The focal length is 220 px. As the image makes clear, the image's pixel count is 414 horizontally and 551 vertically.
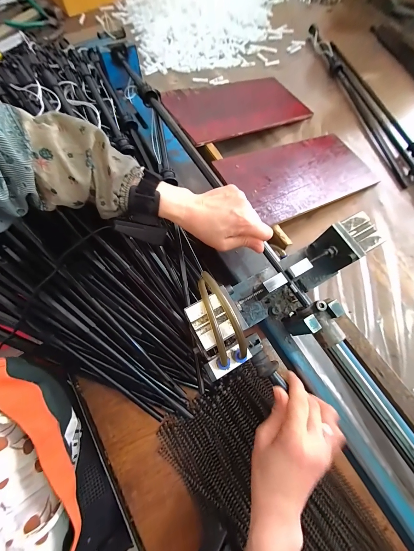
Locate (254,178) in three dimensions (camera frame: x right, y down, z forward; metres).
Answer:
(0.091, -0.186, 0.420)

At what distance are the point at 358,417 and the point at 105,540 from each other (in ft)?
1.309

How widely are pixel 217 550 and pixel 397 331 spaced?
0.418m

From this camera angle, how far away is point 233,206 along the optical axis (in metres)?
0.279

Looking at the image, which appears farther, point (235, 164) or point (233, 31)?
point (233, 31)

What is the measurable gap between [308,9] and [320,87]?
0.289m

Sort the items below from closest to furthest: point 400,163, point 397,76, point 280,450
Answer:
point 280,450 < point 400,163 < point 397,76

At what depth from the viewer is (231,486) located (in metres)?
0.309

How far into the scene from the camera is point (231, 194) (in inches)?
11.35

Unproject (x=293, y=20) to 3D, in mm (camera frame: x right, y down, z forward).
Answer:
(267, -790, 682)

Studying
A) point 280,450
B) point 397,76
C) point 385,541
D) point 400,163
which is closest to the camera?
point 280,450

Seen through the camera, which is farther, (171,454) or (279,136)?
(279,136)

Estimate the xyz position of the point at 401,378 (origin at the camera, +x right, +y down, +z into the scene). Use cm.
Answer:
(32.1, 17.1, 36.4)

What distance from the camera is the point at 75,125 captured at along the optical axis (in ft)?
0.743

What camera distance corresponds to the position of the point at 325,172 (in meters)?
0.471

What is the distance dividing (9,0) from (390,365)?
140.4 centimetres

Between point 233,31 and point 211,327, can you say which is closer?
point 211,327

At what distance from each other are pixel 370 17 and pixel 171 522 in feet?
4.313

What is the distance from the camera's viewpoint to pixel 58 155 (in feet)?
0.716

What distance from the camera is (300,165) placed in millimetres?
466

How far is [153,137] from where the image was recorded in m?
0.410

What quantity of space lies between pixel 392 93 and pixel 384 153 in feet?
0.647

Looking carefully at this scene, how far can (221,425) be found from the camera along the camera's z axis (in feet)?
1.050
